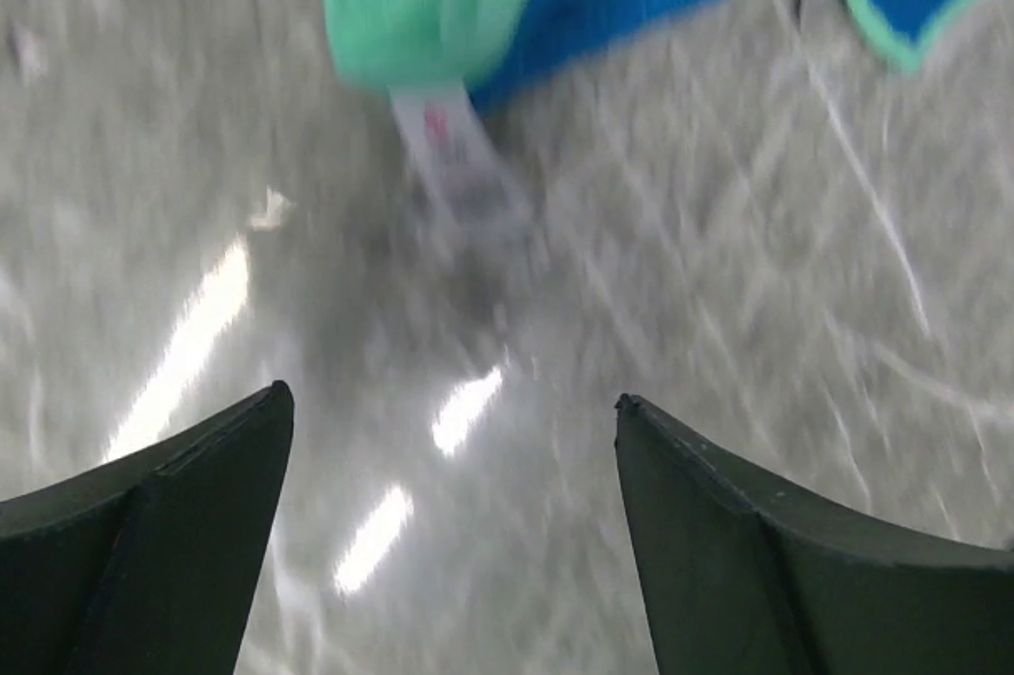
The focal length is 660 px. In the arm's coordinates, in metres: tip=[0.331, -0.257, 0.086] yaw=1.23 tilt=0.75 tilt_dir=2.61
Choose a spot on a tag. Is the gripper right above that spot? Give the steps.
Tag: pixel (471, 184)
Where the gripper would land: (423, 350)
Gap right in the image: about 0.013 m
Gap up in the image: about 0.054 m
Image right, in the arm's axes = (cos(yaw), sin(yaw)) = (cos(1.23), sin(1.23)) = (0.334, 0.942)
Image up, in the arm's axes = (-sin(yaw), cos(yaw)) = (-0.942, 0.334)
Move = gap right * image right + gap up * image up = 0.013 * (0.334, 0.942) + 0.054 * (-0.942, 0.334) = (-0.047, 0.030) m
Target = tip + move = (0.331, -0.257) + (-0.047, 0.030) = (0.284, -0.227) m
Length of the move = sqrt((-0.047)^2 + 0.030^2) = 0.056 m
Lined up (within 0.02 m)? 0.056 >= 0.02, so no
